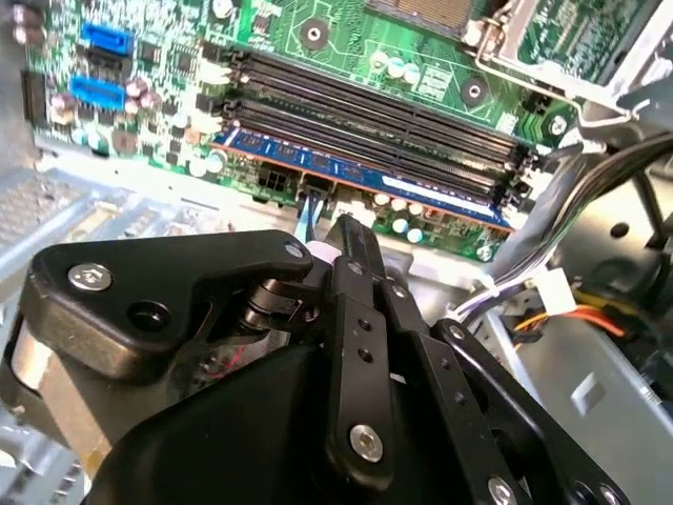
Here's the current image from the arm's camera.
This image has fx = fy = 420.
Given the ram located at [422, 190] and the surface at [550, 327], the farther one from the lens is the surface at [550, 327].
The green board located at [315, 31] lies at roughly 17.6 centimeters from the camera.
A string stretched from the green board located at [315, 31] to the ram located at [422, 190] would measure 8.3 centimeters.
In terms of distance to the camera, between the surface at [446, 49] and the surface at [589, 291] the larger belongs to the surface at [589, 291].
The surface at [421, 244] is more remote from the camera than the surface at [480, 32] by 5.5 centimeters.
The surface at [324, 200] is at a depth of 19.4 centimeters.
